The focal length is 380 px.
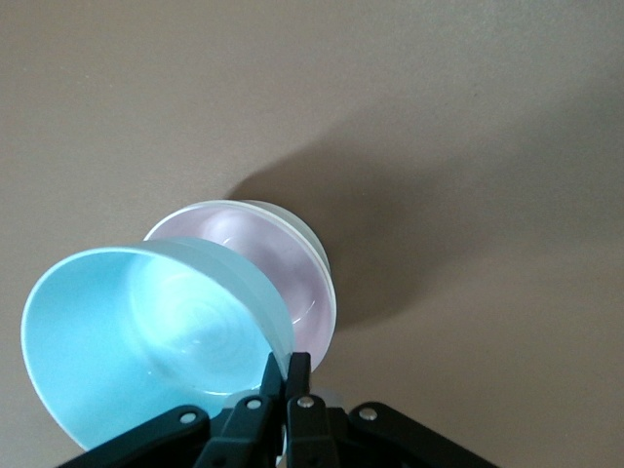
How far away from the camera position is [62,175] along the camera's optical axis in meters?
0.269

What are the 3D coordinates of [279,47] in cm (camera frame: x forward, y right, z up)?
(21.2, -2.0, 10.6)

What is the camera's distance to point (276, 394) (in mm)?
126

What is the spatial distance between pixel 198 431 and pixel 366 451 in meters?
0.047

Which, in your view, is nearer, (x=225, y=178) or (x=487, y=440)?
(x=225, y=178)

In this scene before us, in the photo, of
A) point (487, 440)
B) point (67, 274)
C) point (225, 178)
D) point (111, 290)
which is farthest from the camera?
point (487, 440)

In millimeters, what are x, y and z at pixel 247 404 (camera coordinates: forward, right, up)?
(116, -21, -52)

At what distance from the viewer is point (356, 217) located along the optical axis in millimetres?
235

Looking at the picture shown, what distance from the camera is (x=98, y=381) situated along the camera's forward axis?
176mm

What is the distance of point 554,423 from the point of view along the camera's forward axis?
0.252 meters

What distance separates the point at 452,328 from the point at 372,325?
5.2 centimetres

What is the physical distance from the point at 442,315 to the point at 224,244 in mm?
148

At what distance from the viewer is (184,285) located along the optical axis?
0.188 m

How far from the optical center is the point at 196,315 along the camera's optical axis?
0.193 metres

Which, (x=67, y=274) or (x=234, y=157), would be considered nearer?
(x=67, y=274)

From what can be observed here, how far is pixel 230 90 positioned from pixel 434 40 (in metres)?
0.118

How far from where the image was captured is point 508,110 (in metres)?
0.198

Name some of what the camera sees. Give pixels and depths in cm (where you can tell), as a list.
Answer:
- white bowl (321, 255): 23.7 cm
- pink bowl (264, 264)
